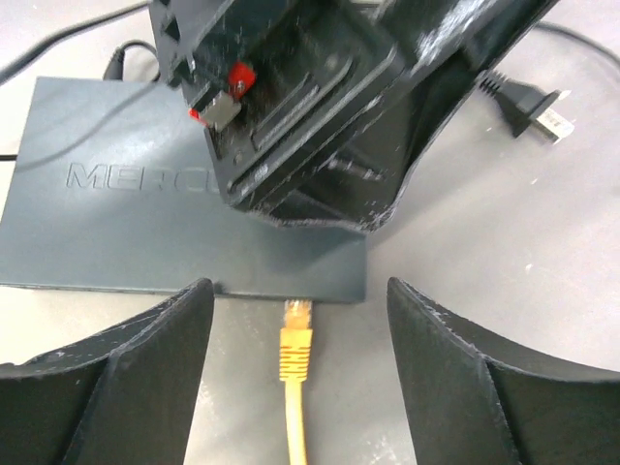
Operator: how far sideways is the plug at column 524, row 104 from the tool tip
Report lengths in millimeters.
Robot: 111 mm to the right
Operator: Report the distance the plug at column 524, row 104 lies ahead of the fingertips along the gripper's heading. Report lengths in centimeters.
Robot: 9.0 cm
